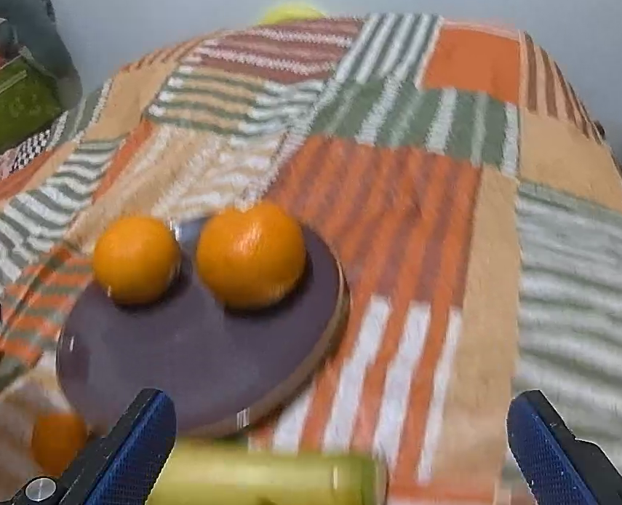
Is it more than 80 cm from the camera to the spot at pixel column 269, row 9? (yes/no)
yes
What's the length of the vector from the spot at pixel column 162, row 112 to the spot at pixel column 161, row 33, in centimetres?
approximately 105 cm
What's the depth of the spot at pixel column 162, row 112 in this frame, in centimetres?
approximately 49 cm
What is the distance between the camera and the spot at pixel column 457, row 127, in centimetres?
approximately 40 cm
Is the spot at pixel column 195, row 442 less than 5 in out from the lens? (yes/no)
no
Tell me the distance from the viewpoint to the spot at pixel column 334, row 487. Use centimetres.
approximately 17 cm
